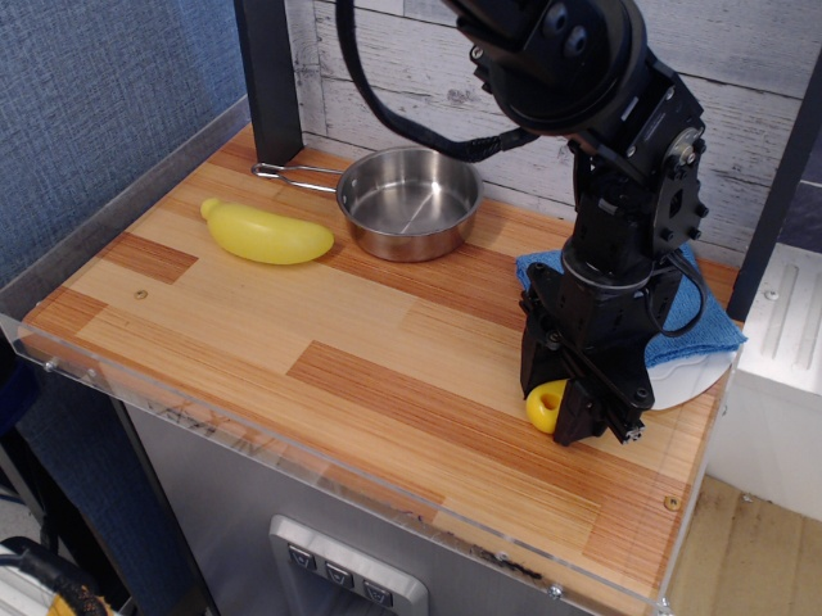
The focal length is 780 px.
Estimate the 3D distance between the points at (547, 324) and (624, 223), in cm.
9.6
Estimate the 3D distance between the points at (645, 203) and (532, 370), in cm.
12.8
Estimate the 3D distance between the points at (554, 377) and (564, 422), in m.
0.044
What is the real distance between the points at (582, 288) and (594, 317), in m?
0.014
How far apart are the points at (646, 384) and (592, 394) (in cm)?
2.6
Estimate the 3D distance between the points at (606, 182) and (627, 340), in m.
0.084
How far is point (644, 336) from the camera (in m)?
0.376
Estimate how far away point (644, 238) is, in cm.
32.6
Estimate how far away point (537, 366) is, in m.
0.417
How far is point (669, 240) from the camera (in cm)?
32.6
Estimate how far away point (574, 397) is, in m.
0.374
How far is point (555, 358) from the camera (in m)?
0.418
